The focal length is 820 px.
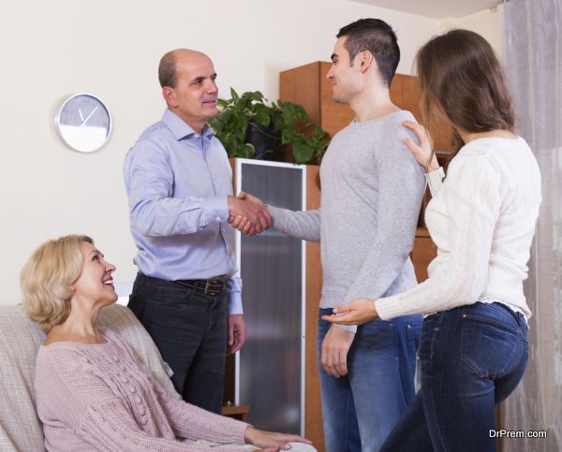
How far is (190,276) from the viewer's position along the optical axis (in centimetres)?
256

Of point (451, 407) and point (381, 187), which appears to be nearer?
point (451, 407)

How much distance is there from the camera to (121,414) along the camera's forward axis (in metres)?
2.03

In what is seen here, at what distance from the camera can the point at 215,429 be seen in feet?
7.63

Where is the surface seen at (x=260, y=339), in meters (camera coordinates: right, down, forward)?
(-0.10, 0.57, 4.13)

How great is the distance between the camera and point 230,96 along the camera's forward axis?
454cm

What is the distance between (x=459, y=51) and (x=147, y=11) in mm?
2874

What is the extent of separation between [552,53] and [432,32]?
1061 millimetres

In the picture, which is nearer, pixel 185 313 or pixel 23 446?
pixel 23 446

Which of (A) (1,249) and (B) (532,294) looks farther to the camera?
(B) (532,294)

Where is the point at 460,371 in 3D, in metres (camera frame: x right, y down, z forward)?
(0.35, 0.29, 1.61)

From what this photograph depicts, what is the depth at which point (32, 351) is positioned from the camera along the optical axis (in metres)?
2.21

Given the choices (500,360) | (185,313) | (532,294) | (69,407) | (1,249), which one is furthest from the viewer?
(532,294)

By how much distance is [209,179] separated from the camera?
2.69 metres

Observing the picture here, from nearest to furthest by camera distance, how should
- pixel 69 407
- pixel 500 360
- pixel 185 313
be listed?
pixel 500 360 → pixel 69 407 → pixel 185 313

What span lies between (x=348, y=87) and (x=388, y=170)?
0.33 metres

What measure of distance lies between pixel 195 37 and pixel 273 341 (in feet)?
5.53

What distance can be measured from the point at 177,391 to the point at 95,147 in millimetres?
1887

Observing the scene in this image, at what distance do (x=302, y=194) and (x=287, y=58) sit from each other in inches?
37.9

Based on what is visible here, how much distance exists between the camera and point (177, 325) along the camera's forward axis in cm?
254

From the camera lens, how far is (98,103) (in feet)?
13.4

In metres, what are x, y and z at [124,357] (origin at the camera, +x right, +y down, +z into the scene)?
(-0.44, 0.37, 2.29)

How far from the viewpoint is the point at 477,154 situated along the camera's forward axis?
5.37 ft
